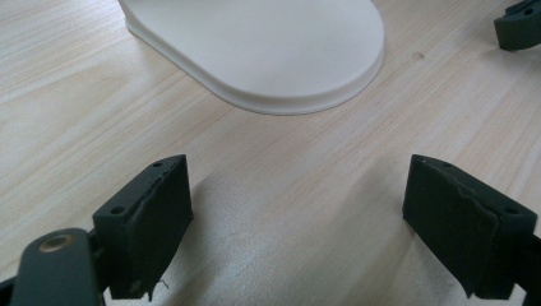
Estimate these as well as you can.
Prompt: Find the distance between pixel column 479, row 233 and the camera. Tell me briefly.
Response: Looks like 6.3 cm.

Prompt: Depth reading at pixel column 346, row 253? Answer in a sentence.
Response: I'd estimate 10.2 cm.

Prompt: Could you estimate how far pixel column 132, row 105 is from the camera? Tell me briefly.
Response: 13.3 cm from the camera.

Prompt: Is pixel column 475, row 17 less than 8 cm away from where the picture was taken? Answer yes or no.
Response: No

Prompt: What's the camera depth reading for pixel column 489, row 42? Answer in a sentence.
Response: Pixel column 489, row 42 sits about 15.1 cm away.

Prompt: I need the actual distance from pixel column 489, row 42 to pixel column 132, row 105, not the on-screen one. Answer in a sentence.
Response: It's about 19.1 cm.

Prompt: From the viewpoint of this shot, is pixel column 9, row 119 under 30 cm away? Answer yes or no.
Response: Yes

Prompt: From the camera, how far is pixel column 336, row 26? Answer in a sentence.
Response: The depth is 14.6 cm.

